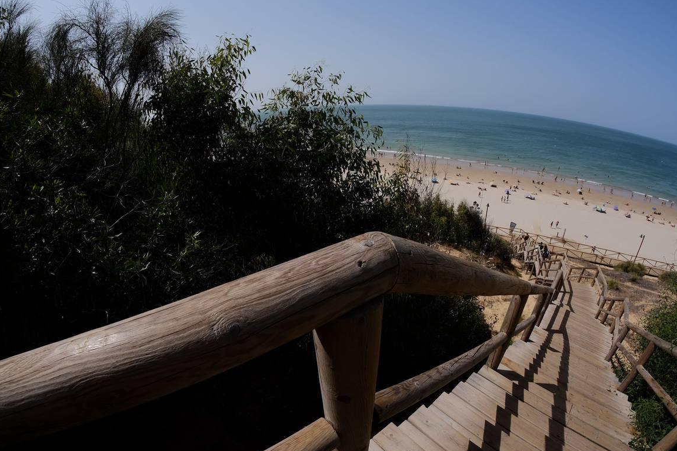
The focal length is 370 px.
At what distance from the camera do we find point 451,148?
68113mm

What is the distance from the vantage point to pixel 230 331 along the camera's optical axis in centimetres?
68

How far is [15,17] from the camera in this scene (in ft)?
23.9

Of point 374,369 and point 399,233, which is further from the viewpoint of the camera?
point 399,233

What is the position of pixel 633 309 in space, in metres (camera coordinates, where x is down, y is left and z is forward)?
(2.68, -9.36, 11.63)

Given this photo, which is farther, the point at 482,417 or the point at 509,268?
the point at 509,268

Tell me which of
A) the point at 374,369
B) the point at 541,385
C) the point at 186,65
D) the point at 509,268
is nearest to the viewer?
the point at 374,369

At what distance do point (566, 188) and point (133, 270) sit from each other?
48943 millimetres

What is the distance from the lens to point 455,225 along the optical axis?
56.3 ft

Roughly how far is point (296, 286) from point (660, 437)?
17.2 ft

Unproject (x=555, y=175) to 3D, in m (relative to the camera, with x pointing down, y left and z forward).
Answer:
(-6.99, -30.53, 51.98)

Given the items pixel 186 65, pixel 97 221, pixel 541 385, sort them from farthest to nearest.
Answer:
pixel 186 65
pixel 97 221
pixel 541 385

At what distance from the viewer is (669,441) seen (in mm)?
3033

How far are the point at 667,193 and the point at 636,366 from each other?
6339 cm

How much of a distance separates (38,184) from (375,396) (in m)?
4.43

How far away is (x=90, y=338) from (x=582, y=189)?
51.0 m

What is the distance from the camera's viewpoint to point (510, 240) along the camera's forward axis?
2065 cm

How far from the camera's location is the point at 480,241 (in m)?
17.0

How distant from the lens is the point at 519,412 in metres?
2.47

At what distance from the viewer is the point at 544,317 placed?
6.24m

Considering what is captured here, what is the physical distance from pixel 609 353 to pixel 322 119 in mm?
5981

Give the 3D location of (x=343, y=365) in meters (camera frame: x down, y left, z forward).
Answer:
(0.39, -0.01, 1.02)

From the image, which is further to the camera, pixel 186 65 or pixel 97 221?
pixel 186 65
